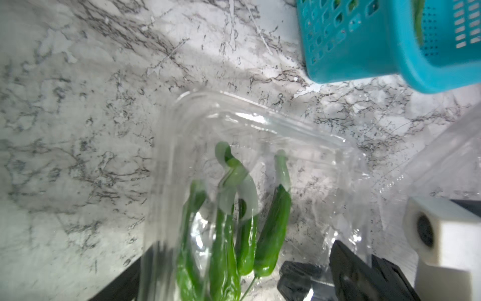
> Need depth of the container @ (324,205) from the camera. No need to be exact.
20 centimetres
> Need depth of the teal basket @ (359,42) from the camera. No need to be exact.
11 centimetres
> Should the end effector go left or right so it's aligned with the teal basket?
right
> The container @ (324,205) is on the left or the right of the end effector?
right
